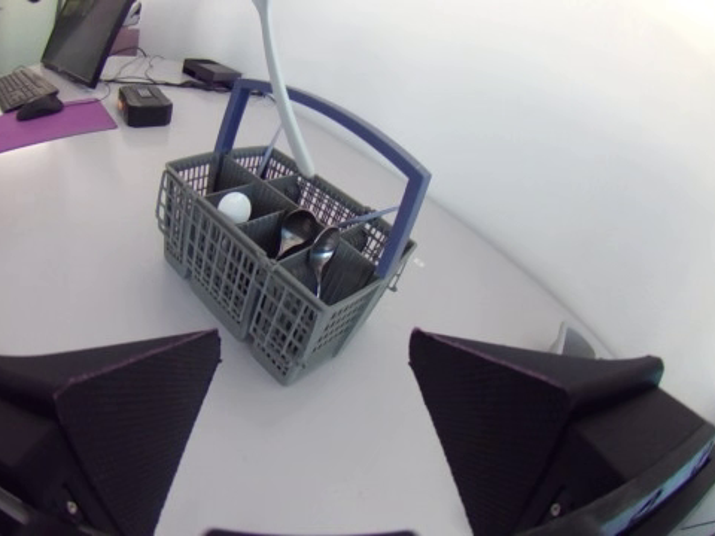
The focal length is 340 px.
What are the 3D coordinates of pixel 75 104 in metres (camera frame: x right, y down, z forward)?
(-0.666, -0.390, 0.529)

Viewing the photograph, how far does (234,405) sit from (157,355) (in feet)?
0.737

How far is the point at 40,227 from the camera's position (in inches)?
11.09

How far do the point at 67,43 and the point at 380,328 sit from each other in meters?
1.273

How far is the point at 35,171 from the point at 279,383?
1.657 feet

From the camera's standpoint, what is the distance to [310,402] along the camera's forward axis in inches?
11.43

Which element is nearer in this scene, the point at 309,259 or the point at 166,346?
the point at 166,346

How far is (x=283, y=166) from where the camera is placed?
38.2 cm

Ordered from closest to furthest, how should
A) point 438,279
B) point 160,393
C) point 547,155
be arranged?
1. point 160,393
2. point 438,279
3. point 547,155

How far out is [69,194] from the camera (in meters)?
0.341

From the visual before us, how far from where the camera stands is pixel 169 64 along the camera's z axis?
1.021 meters

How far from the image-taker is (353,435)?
28.1 cm

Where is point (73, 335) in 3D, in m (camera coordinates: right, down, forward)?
(-0.256, 0.067, 0.225)

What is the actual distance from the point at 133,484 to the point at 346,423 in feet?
0.850

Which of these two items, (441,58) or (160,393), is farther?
(441,58)

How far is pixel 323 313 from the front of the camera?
224mm

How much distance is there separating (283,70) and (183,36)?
79.4cm

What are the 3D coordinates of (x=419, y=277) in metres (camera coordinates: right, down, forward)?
(0.094, 0.015, 0.510)

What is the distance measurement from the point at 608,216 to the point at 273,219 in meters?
0.655

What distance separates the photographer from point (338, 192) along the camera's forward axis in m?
0.359

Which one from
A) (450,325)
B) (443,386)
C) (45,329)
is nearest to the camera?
(443,386)

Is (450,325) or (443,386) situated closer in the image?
(443,386)

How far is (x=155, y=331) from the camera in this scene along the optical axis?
0.275 metres
